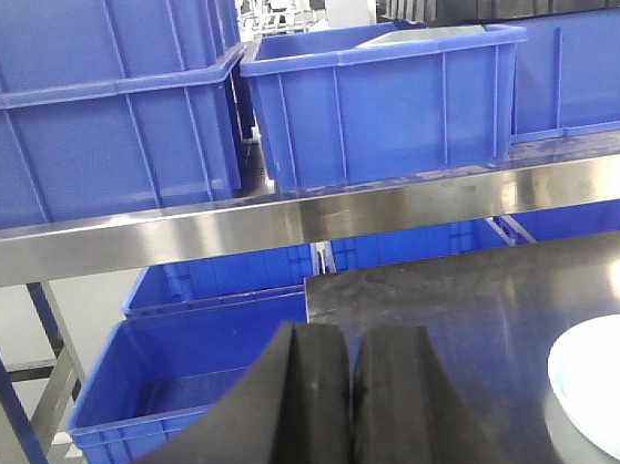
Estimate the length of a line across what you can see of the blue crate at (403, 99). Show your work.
True span ~ 31.9 cm
Opposite edges: (256, 116), (513, 87)
Apparent span = sqrt((513 - 256)**2 + (116 - 87)**2) = 259 px
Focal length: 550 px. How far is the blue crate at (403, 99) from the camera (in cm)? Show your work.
Depth = focal length * true span / apparent span = 550 * 31.9 / 259 = 67.7 cm
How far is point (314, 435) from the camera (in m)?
0.085
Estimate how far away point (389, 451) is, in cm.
7.7
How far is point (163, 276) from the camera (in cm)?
138.2
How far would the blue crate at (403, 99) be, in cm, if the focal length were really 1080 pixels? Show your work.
Depth = focal length * true span / apparent span = 1080 * 31.9 / 259 = 133.0 cm
